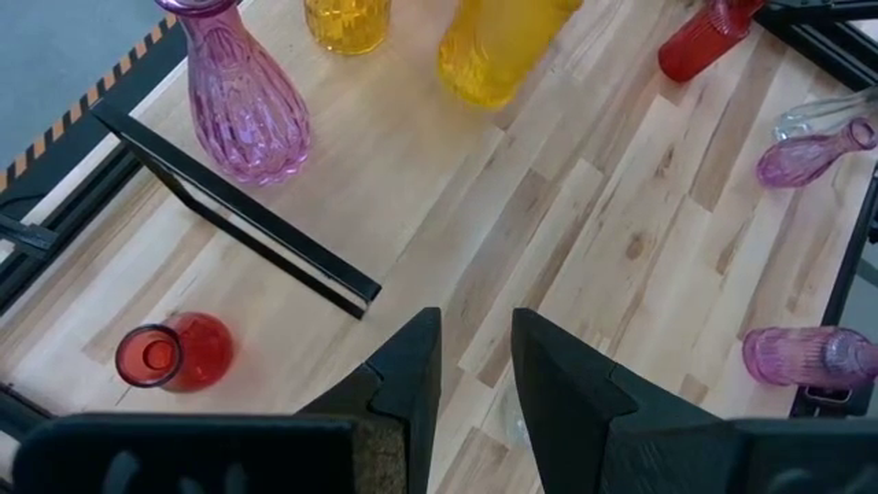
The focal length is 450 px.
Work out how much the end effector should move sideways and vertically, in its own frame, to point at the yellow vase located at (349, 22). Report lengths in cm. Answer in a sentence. The in-plane displacement from the gripper axis to the yellow vase located at (349, 22) amounts to 7.4 centimeters to the left and 9.9 centimeters up.
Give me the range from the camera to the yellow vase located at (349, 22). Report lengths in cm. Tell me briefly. Approximately 30.2 centimeters.
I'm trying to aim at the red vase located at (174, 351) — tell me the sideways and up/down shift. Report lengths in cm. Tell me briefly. 20.0 centimeters to the left and 11.8 centimeters down, roughly.
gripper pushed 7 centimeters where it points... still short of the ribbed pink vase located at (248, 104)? yes
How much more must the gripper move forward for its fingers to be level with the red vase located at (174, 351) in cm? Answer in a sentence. It's 17.2 centimeters.
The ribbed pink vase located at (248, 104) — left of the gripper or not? yes
